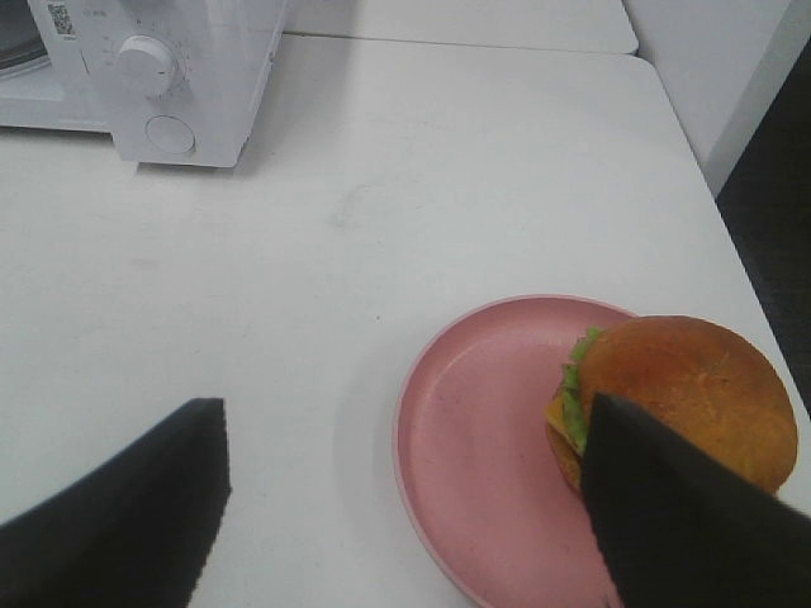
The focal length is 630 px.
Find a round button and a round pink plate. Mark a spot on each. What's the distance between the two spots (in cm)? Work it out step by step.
Round button: at (170, 132), depth ≈ 48.7 cm
Round pink plate: at (475, 430), depth ≈ 37.6 cm
Gap across the image ≈ 30.0 cm
Depth gap = 48.7 − 37.6 = 11.1 cm
Total distance = √(gap across the image² + depth gap²) = √(30.0² + 11.1²) = 32.0 cm
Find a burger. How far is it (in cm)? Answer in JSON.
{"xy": [678, 398], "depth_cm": 26.9}
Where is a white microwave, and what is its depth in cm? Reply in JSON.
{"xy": [190, 77], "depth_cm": 45.1}
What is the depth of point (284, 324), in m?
0.431
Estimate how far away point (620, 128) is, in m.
0.601
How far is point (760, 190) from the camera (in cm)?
162.4
